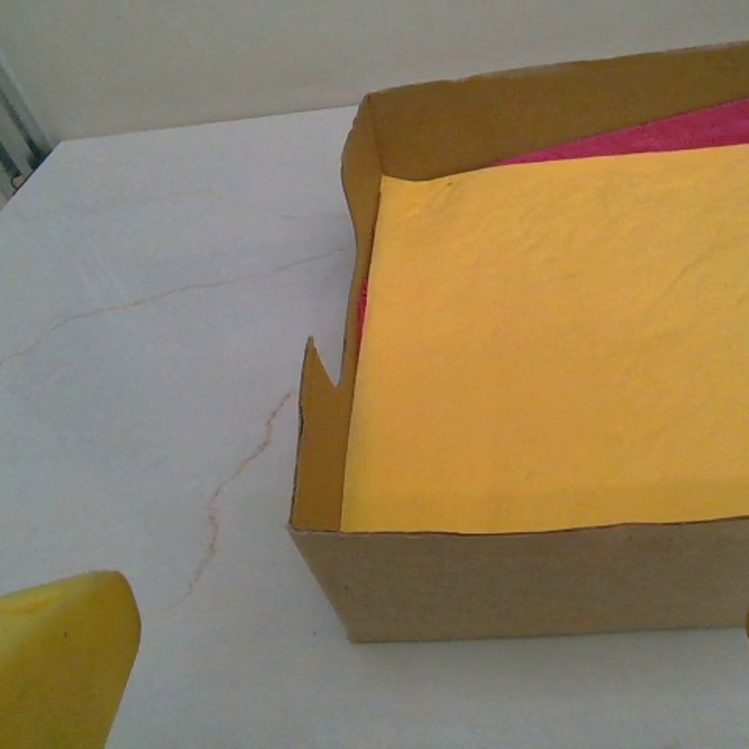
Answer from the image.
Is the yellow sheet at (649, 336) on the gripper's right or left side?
Right
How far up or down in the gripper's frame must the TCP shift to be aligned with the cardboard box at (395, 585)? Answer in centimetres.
2.4 cm down
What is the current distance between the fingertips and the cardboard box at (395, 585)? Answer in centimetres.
3.8 cm
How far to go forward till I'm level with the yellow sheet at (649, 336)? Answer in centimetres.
11.9 cm
